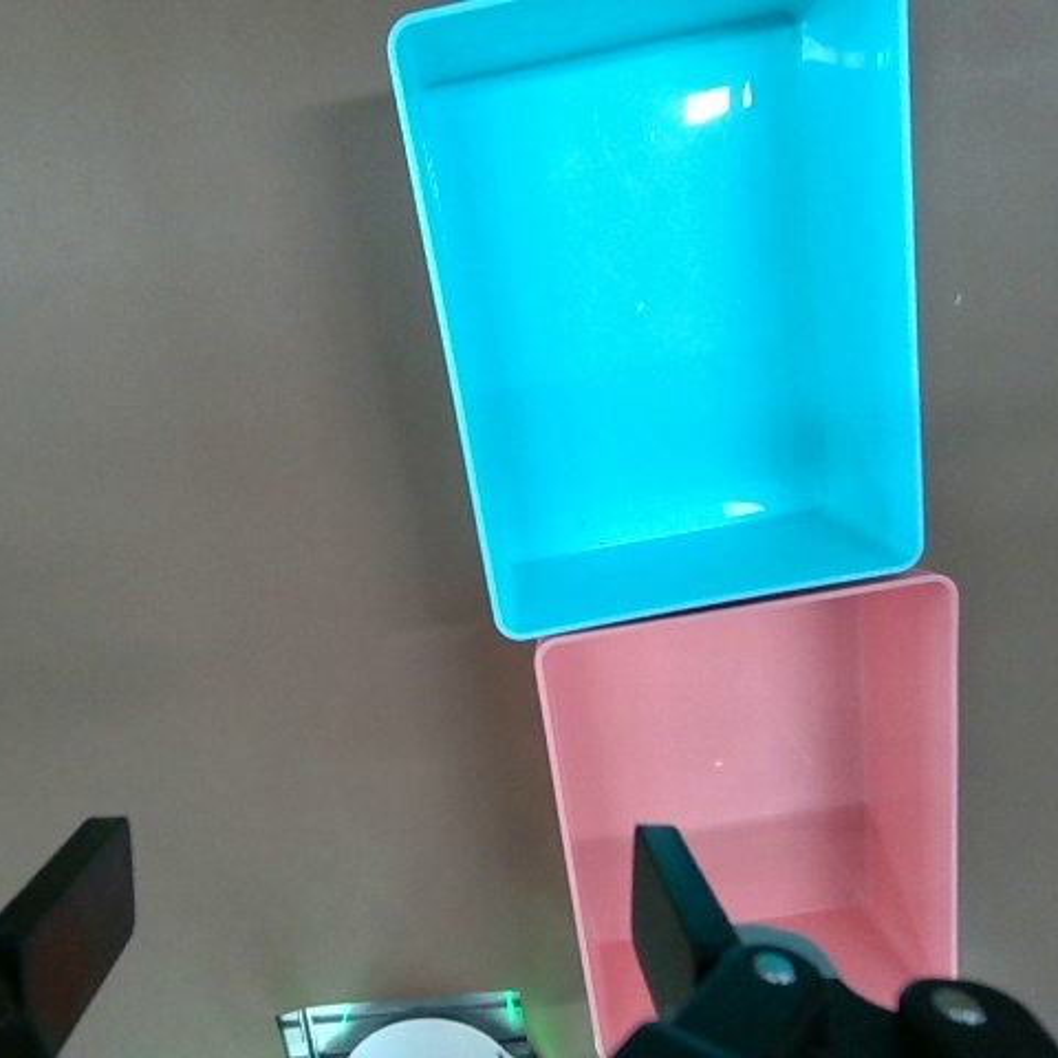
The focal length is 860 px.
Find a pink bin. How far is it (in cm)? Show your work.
Pixel: (781, 728)
Opposite edges: (564, 847), (955, 779)
Span in pixels = √((955 - 564)² + (847 - 779)²) = 397 px
Real span ≈ 26.5 cm
Distance from the camera = focal length · real span / span in pixels = 860 · 26.5 / 397 = 57.4 cm
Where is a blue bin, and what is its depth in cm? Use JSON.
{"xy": [664, 186], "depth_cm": 50.9}
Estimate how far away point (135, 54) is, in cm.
48.8
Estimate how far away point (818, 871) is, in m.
0.642
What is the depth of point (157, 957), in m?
0.665
